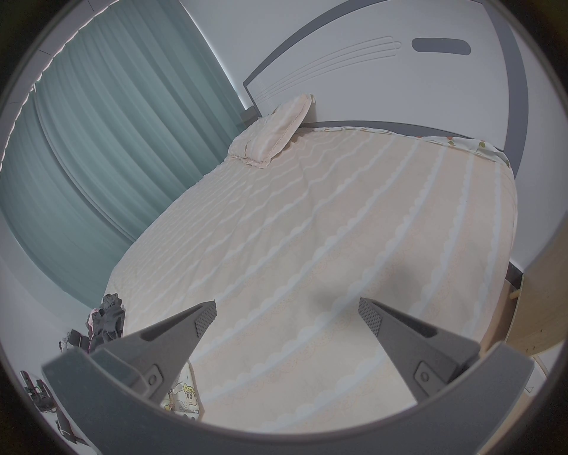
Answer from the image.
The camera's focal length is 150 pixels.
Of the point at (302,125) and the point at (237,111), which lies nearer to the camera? Should be the point at (302,125).
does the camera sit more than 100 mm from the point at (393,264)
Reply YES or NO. YES.
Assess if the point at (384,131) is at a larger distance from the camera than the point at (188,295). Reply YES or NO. YES.
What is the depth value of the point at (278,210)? Somewhere near 361 mm.
